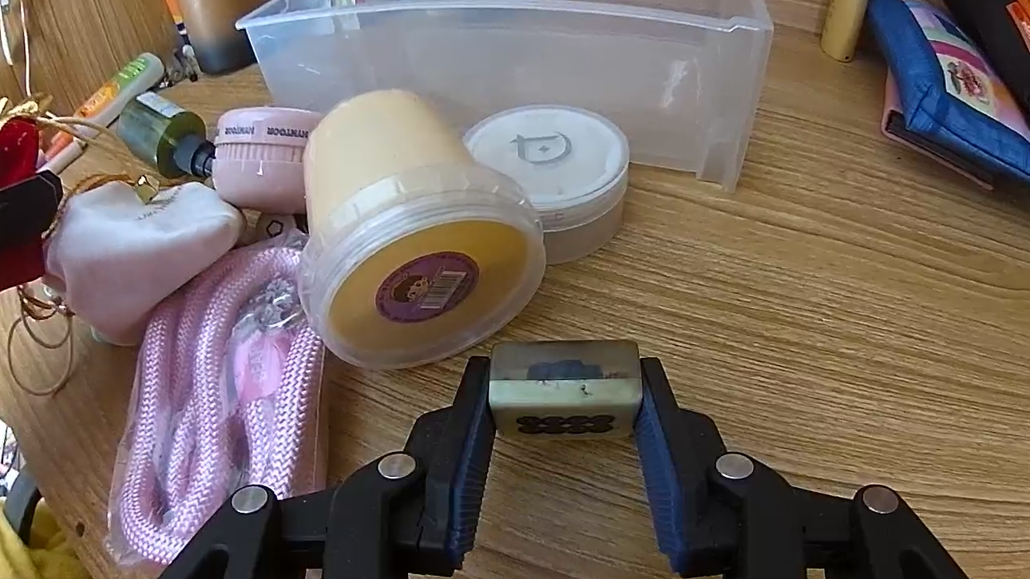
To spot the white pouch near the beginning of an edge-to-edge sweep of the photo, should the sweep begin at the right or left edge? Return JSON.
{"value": "left"}
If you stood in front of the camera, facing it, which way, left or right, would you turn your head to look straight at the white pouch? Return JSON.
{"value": "right"}
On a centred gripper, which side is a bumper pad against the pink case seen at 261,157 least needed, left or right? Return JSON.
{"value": "right"}
